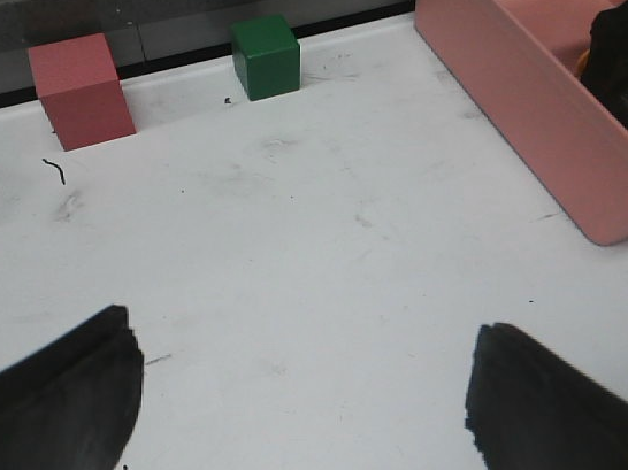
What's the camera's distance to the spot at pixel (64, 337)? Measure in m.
0.093 m

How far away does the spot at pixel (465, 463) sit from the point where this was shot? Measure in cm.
34.1 cm

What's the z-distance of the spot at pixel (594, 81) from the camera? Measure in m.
0.457 m

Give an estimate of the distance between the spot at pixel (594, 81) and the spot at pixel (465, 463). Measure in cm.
31.7 cm

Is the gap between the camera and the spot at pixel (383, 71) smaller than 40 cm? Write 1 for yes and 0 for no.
0

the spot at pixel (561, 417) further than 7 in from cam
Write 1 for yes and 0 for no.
0

